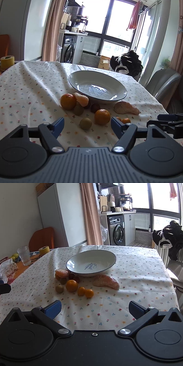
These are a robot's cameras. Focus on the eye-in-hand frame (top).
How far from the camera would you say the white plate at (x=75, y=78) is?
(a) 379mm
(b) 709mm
(a) 379mm

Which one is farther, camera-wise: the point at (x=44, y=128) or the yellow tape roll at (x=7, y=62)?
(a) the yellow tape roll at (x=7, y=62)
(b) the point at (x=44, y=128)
(a) the yellow tape roll at (x=7, y=62)

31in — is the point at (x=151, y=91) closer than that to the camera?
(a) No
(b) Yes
(a) No

